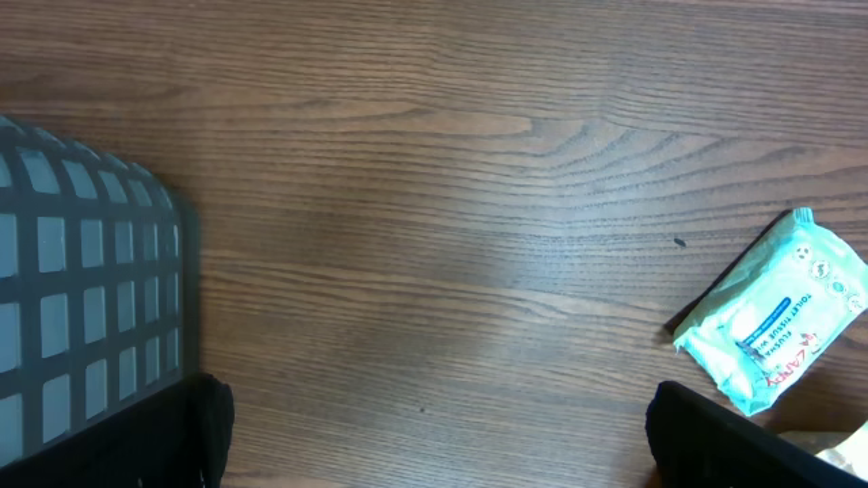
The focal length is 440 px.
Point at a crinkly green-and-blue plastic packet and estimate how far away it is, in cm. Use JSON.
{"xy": [766, 320], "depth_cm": 27.8}
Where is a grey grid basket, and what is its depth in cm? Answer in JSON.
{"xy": [95, 222], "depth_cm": 21.5}
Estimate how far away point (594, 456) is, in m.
0.32
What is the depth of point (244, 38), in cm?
32.6
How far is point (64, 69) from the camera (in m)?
0.34
